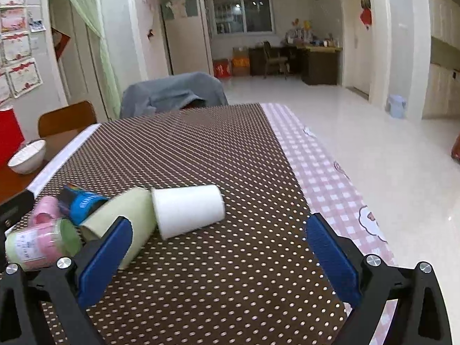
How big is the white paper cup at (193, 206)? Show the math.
Real size: about 8.9 cm
Edges: (155, 215), (223, 200)
Size in pixels = sqrt((223 - 155)^2 + (215 - 200)^2) = 70 px
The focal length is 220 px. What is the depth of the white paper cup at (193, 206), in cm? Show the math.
Distance from the camera = focal length * real size / size in pixels = 220 * 8.9 / 70 = 28.0 cm
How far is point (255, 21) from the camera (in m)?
4.113
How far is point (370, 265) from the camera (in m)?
0.059
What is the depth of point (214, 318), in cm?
18.1
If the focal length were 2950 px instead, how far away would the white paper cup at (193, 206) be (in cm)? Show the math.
Distance from the camera = focal length * real size / size in pixels = 2950 * 8.9 / 70 = 375.1 cm
